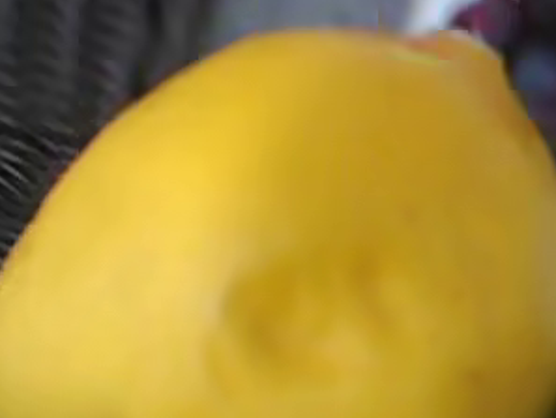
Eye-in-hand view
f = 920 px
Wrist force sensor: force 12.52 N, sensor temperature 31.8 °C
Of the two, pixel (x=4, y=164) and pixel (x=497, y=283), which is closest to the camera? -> pixel (x=497, y=283)
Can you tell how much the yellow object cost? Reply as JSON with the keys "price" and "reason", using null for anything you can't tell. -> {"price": null, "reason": "can't tell the cost from the photo"}
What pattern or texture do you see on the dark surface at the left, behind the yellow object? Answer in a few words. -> Ridged, with light and dark lines
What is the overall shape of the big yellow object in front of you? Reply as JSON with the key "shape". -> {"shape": "rounded"}
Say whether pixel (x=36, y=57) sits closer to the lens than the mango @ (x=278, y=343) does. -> no
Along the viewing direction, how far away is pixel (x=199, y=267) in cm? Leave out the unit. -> 7.8
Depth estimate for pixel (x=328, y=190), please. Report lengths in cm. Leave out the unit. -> 8.1
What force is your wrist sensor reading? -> My wrist sensor is reading a force of 12.52 N.
